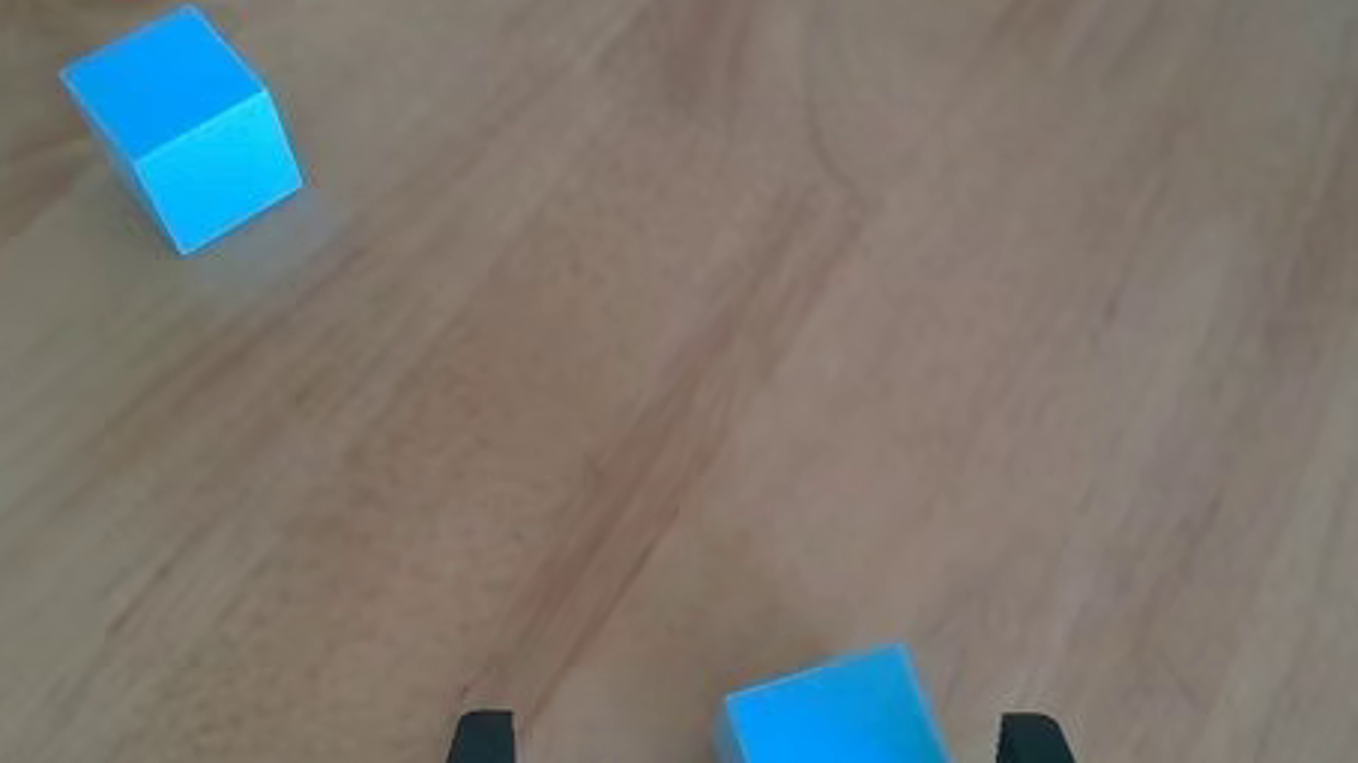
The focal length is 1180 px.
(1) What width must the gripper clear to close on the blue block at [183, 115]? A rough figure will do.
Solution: Approx. 3cm
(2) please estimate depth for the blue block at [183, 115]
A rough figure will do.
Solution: Approx. 23cm
